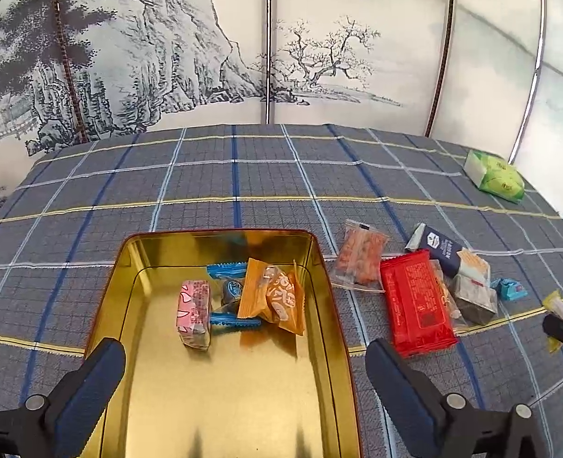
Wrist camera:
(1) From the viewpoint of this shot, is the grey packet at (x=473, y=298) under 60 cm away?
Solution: yep
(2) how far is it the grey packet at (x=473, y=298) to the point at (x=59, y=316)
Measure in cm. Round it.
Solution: I get 43 cm.
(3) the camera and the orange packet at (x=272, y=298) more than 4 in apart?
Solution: yep
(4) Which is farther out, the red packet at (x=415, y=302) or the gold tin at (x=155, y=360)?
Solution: The red packet, it's more distant.
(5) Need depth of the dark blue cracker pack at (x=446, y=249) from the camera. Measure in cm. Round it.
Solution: 31 cm, roughly.
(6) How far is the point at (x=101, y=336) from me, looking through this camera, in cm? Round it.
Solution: Somewhere near 18 cm.
